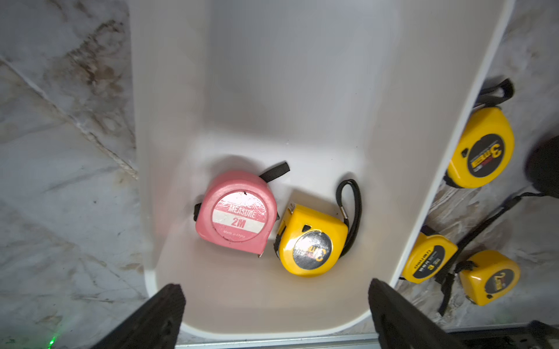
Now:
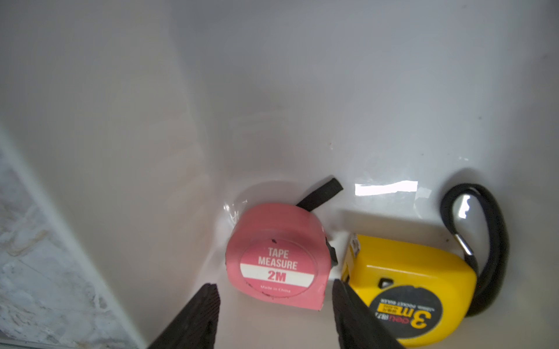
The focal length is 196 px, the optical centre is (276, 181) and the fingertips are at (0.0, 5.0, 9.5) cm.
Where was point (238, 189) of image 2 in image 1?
[217, 151]
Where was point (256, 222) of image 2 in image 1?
[233, 179]
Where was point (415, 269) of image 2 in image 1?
[322, 221]
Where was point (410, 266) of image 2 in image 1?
[320, 219]
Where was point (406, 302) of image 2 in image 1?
[315, 242]
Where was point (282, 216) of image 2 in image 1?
[251, 178]
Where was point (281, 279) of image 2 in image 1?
[241, 225]
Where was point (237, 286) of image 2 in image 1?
[203, 232]
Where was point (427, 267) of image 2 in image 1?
[328, 221]
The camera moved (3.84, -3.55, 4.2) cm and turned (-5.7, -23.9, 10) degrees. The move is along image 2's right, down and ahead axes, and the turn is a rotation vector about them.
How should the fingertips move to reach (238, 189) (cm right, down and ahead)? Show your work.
Match in image 1: (217, 151)
Lens distortion: small
Without the rotation = (217, 151) rotated by (5.7, 23.9, -10) degrees = (294, 136)
Shift in x = 294 - 238 = 56 px
Pixels from centre = 294 - 276 = 18 px
Depth = (focal length * move right - pixels from centre * move ahead) / shift = (196 * 3.84 - 18 * 4.2) / 56 = (752.64 - 75.6) / 56 = 677.04 / 56 = 12.1 cm
Right of the camera = (x - centre x) * depth / focal length = (238 - 276) * 12.1 / 196 = -2.3 cm
Down from the camera = (y - centre y) * depth / focal length = (189 - 181) * 12.1 / 196 = 0.5 cm
From the fingertips = (right, down, depth) - fingertips = (-2.3, 0.5, 12.1) - (0.0, 5.0, 9.5) = (-2.3, -4.5, 2.6) cm
Is that point where the fingertips would close? no
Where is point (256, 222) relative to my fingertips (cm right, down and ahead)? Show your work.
Match in image 1: (233, 179)
Lens distortion: small
Without the rotation = (233, 179) rotated by (5.7, 23.9, -10) degrees = (314, 160)
Shift in y = 160 - 222 = -62 px
Pixels from centre = 160 - 181 = -21 px
Depth = (focal length * move down - pixels from centre * move ahead) / shift = (196 * (-3.55) - (-21) * 4.2) / (-62) = (-695.8 - (-88.2)) / (-62) = -607.6 / (-62) = 9.8 cm
Right of the camera: about -1.0 cm
Down from the camera: about 1.9 cm
From the fingertips = (right, down, depth) - fingertips = (-1.0, 1.9, 9.8) - (0.0, 5.0, 9.5) = (-1.0, -3.1, 0.3) cm
Is that point where the fingertips would close? no
